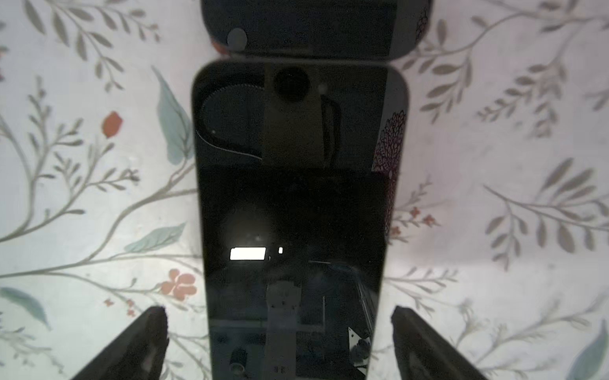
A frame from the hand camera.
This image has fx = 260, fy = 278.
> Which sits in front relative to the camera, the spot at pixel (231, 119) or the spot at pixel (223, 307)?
the spot at pixel (231, 119)
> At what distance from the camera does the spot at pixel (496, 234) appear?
117 mm
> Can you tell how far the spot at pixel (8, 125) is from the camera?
88 mm
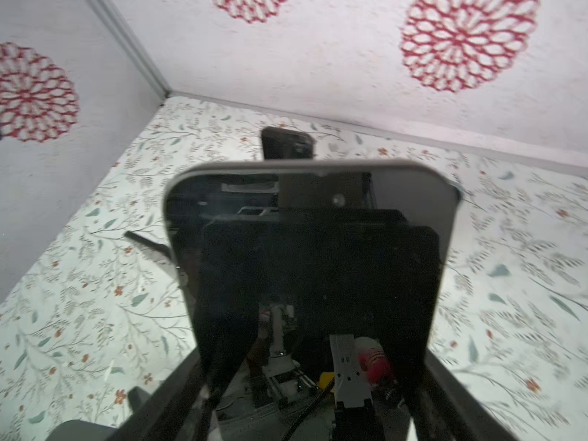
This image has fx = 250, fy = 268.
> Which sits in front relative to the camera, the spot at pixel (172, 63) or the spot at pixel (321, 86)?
the spot at pixel (321, 86)
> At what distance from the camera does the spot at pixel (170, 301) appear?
453 mm
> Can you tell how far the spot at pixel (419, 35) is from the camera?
360 mm
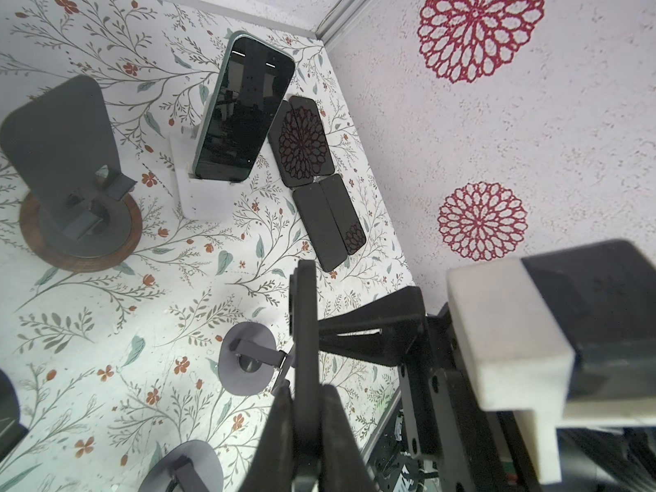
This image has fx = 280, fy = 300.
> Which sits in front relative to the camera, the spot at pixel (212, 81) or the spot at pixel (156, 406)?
the spot at pixel (156, 406)
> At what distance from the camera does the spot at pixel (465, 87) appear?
575 mm
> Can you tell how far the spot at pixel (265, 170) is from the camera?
437 mm
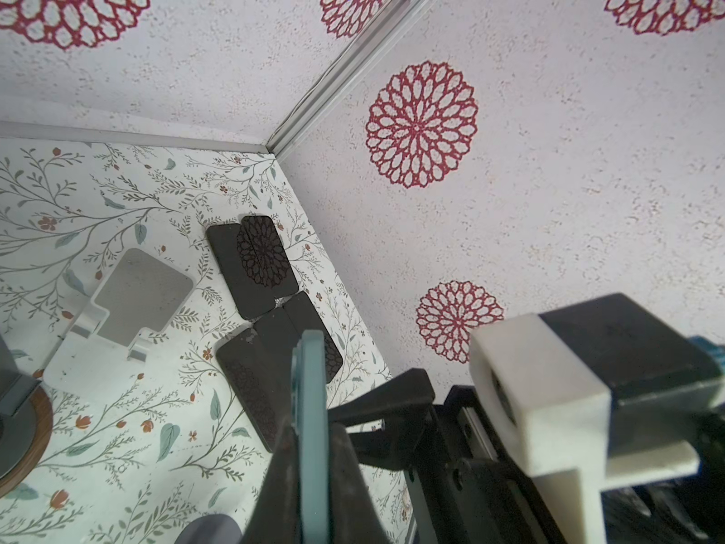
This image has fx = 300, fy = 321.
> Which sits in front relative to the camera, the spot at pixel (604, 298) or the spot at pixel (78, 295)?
the spot at pixel (604, 298)
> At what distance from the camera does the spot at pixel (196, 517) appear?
287 mm
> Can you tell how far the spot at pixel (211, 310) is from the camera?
391 mm
